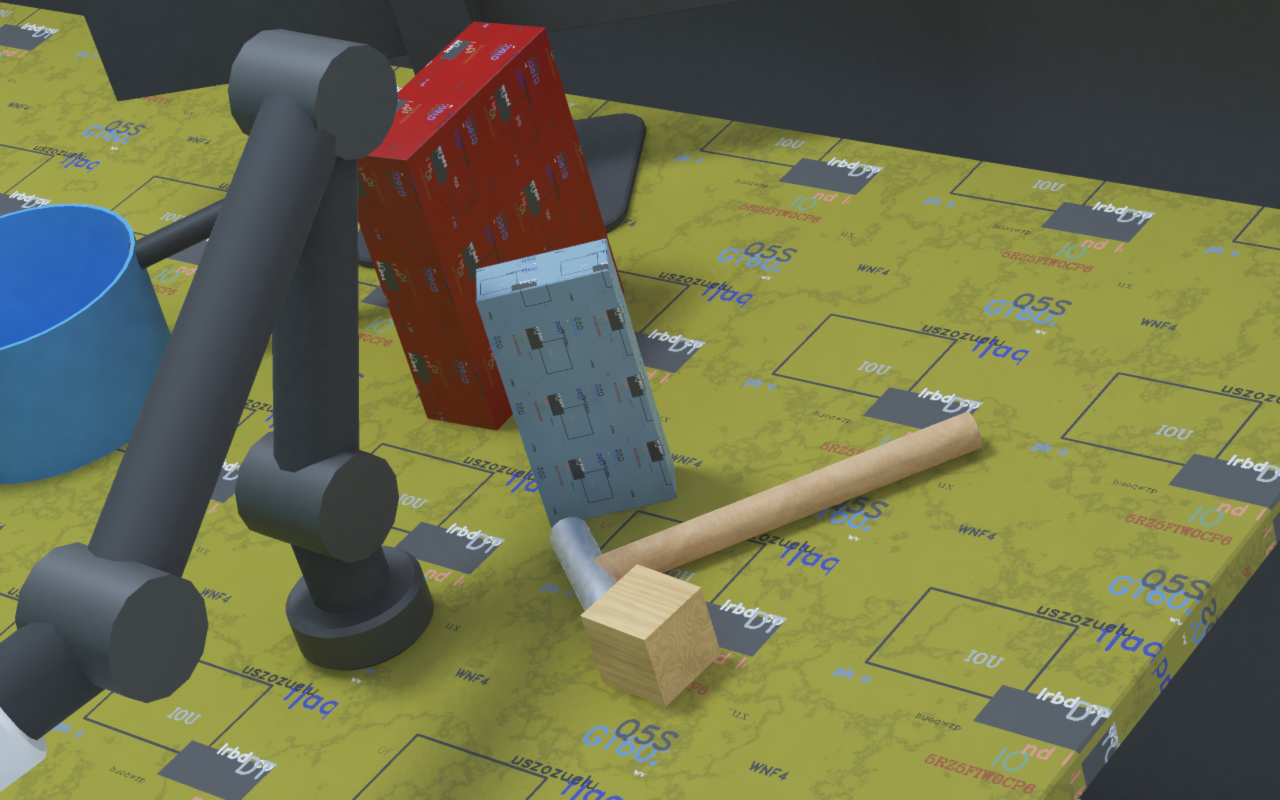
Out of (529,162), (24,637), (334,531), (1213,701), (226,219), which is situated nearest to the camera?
(24,637)

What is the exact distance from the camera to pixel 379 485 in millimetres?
1965

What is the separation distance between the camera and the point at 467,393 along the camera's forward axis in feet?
7.153

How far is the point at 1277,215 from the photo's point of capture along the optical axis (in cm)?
216.8

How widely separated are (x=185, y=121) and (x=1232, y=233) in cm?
96.9

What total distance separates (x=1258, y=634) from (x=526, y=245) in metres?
0.764

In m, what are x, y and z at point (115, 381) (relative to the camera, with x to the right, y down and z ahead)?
(-0.380, -0.013, 2.273)

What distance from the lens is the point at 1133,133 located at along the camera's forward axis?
7.635 feet

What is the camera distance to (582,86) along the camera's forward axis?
267.9 cm

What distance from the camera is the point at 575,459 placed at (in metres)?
2.049

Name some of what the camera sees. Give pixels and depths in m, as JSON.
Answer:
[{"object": "box", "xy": [576, 382], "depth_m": 2.016}, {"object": "hammer", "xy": [758, 509], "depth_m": 2.001}]

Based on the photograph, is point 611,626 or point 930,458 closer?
point 611,626

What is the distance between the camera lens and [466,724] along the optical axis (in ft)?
6.343

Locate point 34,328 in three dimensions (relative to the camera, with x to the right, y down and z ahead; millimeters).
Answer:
(-470, -55, 2433)

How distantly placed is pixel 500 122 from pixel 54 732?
0.507m

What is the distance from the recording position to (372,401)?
226.0 centimetres

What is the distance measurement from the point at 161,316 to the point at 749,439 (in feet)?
1.621

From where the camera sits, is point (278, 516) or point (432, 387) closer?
point (278, 516)
